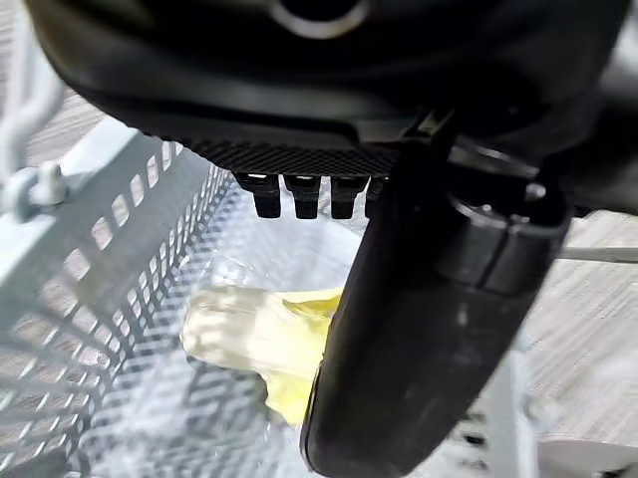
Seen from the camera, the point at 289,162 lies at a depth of 8 centimetres.
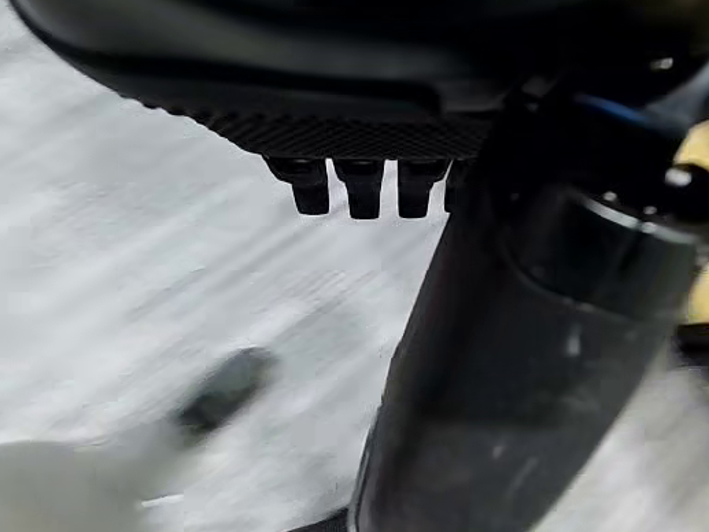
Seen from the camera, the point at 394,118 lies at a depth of 6 centimetres.
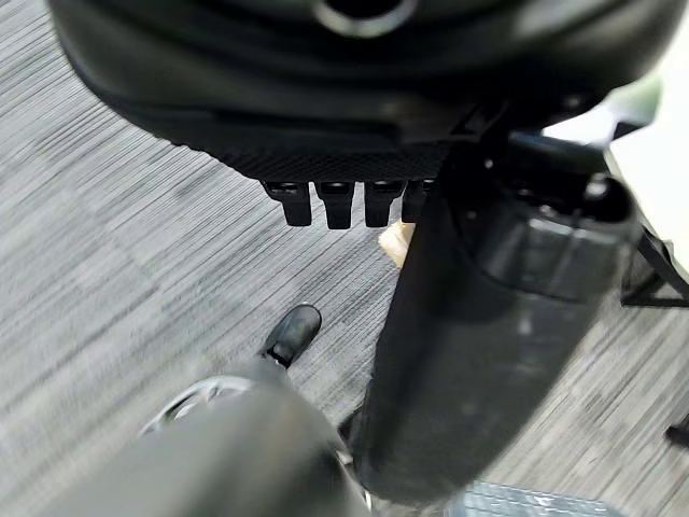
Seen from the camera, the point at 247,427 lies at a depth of 11 centimetres.
